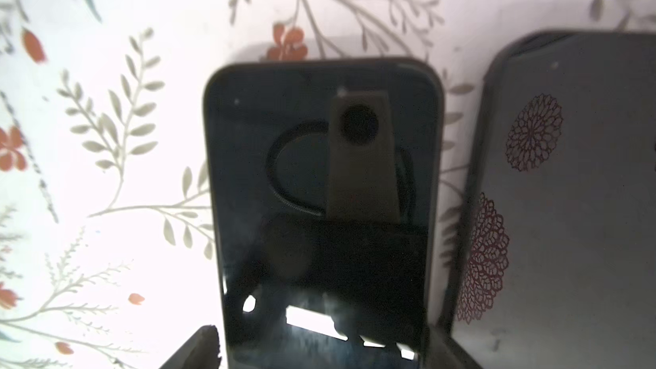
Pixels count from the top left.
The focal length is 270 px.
In image terms, which way, left or right, should the gripper shift to go from the flat phone near (322, 206) over to the neighbour phone near (582, 206)? right
If the image were flipped top to bottom before planning, on which side, right or left, would the neighbour phone near (582, 206) appear? right
